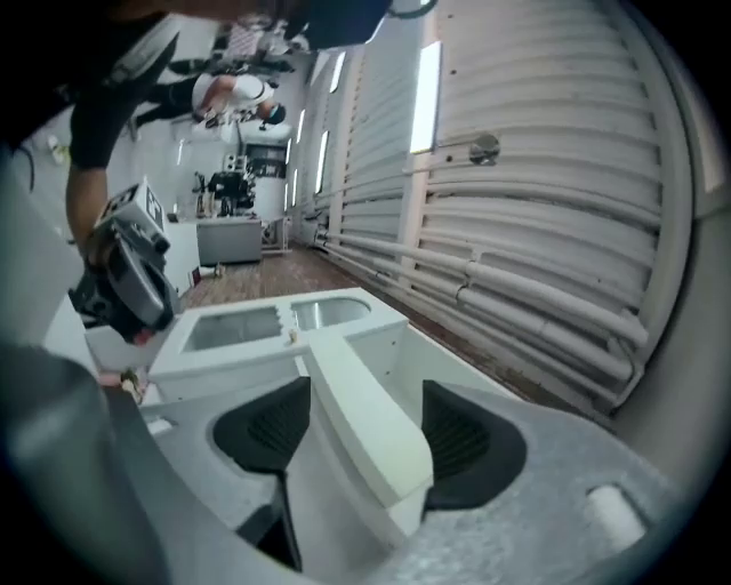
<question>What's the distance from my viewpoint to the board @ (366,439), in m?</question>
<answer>Around 0.14 metres.</answer>
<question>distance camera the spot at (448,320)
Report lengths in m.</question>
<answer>Around 1.17 metres.</answer>
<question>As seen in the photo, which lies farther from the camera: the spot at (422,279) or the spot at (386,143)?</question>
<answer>The spot at (386,143).</answer>
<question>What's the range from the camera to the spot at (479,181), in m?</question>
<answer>Around 1.14 metres.</answer>
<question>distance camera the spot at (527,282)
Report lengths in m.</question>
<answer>Around 0.67 metres.</answer>
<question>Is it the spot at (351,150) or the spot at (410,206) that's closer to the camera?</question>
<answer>The spot at (410,206).</answer>
